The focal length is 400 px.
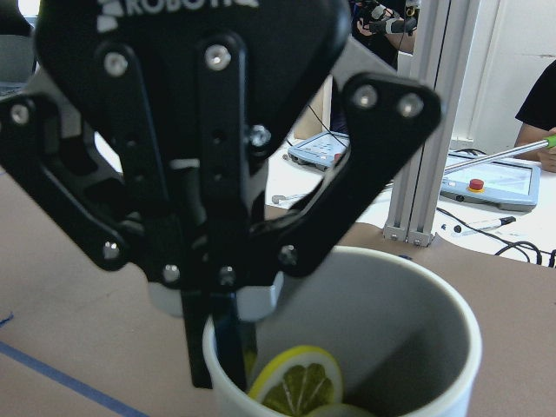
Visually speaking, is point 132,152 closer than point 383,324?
Yes

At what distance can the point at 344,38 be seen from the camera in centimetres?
9.5

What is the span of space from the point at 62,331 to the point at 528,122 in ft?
4.626

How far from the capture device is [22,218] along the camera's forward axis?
2.188ft

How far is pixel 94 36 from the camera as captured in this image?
99 mm

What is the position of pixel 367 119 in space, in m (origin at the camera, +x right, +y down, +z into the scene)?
(0.022, -0.022, 0.100)

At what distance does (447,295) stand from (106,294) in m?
0.459

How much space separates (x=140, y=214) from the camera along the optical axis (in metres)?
0.119

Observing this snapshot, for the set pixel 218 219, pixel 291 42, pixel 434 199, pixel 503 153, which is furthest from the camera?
pixel 503 153

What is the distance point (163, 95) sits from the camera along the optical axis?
0.104m

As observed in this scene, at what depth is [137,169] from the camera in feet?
0.363

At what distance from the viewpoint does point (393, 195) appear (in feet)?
1.845

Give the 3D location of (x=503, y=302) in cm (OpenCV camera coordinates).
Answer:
(27.2, 11.6, 48.7)

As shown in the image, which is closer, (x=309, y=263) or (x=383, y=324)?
(x=309, y=263)

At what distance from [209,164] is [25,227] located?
662 millimetres

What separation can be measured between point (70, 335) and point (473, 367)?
0.445 meters

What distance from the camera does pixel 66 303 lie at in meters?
0.488

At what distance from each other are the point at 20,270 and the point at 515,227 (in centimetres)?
87.1

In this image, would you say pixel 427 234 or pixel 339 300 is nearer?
pixel 339 300

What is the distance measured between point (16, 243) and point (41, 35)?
613 millimetres

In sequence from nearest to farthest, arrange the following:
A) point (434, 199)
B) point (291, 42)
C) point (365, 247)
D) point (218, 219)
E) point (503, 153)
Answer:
point (291, 42), point (218, 219), point (434, 199), point (365, 247), point (503, 153)

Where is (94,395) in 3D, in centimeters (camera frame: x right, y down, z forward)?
(-17.4, 17.8, 37.8)

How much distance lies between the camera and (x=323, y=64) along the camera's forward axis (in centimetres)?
9.7
